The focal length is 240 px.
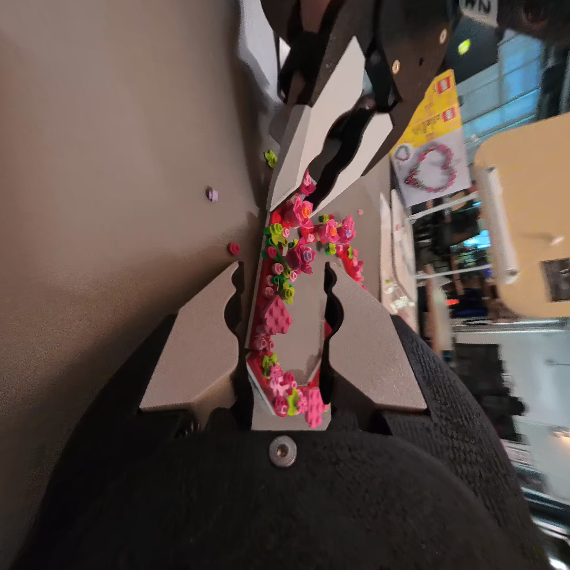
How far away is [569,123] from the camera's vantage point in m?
0.407

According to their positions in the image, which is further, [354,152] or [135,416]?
[354,152]

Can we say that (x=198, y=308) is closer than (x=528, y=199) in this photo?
Yes

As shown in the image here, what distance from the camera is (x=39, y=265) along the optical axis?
0.277 ft

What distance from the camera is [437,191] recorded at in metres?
0.598

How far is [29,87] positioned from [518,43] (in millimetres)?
7780

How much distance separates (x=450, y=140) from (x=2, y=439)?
72.4cm

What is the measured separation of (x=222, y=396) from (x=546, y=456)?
6.933 meters

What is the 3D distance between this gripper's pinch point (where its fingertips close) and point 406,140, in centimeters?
57.4

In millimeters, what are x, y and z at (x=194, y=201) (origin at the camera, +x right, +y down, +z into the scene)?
(-52, -48, 137)

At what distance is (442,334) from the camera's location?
1.601m

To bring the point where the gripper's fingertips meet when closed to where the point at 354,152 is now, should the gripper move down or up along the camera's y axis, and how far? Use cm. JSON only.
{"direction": "up", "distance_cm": 8.1}

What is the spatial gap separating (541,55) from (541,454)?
24.053 ft

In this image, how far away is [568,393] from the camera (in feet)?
14.387

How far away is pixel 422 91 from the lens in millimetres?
169

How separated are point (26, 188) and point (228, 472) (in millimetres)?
114

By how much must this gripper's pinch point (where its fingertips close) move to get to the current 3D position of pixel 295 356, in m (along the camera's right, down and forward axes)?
(0.009, 0.070, 0.034)

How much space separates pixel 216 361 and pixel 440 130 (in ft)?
2.179

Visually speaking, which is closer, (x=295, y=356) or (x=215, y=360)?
(x=215, y=360)

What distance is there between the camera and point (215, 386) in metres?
0.067

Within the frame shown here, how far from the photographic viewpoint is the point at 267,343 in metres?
0.139

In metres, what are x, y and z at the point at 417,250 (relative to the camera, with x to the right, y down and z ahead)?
(2.463, -0.643, 4.443)

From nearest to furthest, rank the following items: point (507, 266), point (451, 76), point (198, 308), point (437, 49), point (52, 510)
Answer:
point (52, 510)
point (198, 308)
point (437, 49)
point (507, 266)
point (451, 76)

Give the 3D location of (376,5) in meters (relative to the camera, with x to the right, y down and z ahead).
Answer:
(0.048, -0.147, 0.126)

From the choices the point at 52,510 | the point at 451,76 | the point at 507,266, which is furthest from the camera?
the point at 451,76

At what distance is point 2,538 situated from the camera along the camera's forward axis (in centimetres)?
7.0

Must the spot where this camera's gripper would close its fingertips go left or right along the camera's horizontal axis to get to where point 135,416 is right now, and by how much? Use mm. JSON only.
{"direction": "left", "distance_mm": 37}
